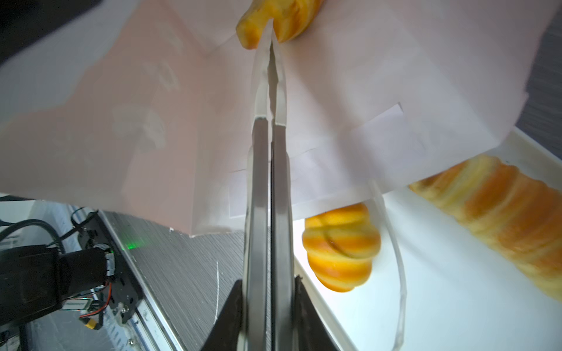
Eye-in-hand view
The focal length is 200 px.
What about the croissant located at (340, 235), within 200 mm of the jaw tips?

yes

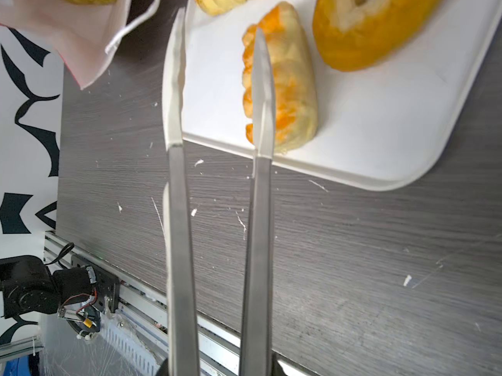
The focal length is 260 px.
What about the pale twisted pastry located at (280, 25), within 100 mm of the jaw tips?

no

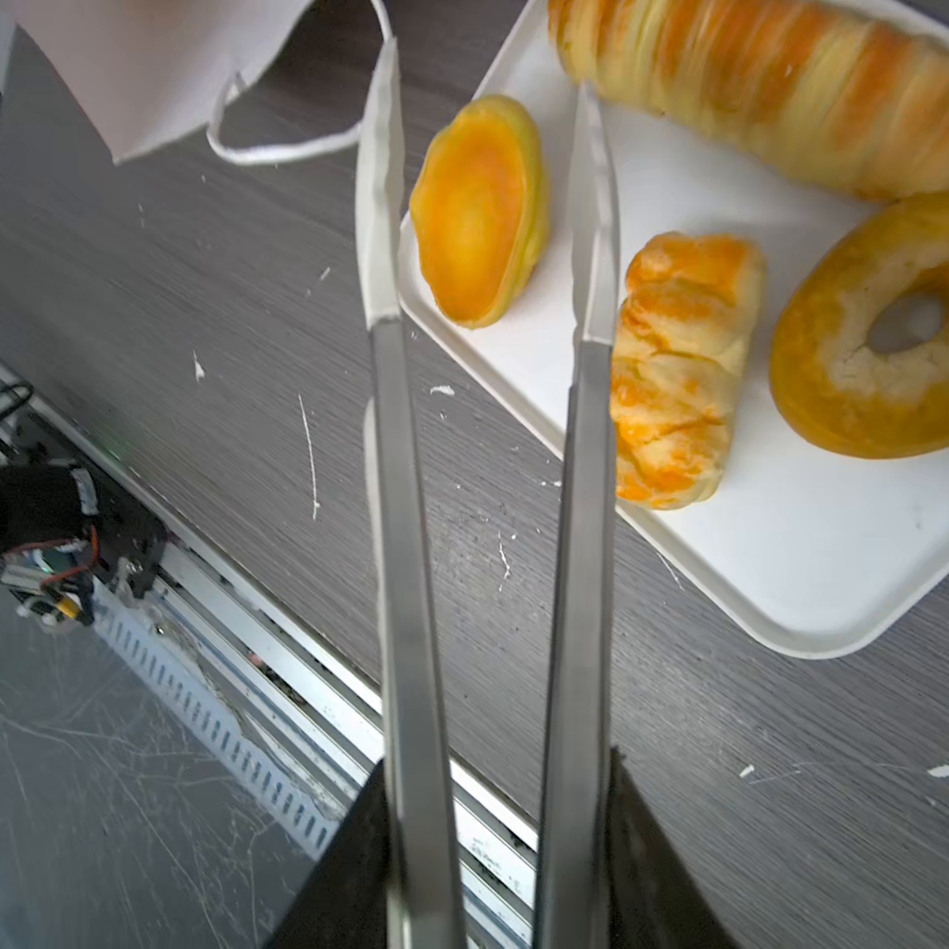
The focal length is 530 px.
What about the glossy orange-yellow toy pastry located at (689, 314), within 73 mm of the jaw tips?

no

